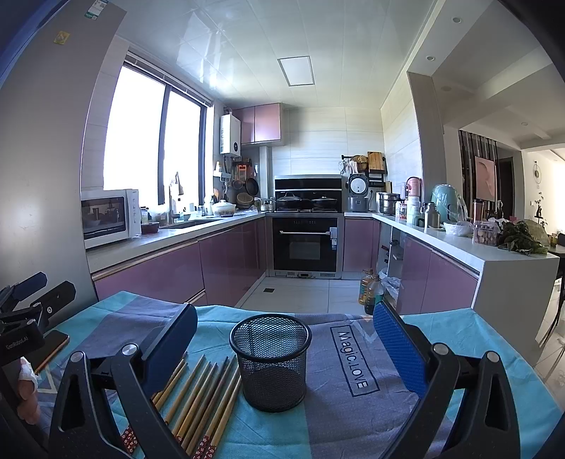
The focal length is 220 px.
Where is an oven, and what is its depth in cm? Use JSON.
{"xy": [304, 243], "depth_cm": 248.3}
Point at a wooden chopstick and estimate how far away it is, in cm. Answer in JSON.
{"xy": [218, 378], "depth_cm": 24.6}
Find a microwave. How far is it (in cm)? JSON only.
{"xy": [110, 212], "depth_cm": 73.2}
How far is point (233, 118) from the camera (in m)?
2.351
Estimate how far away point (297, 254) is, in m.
2.530
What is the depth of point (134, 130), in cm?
120.0
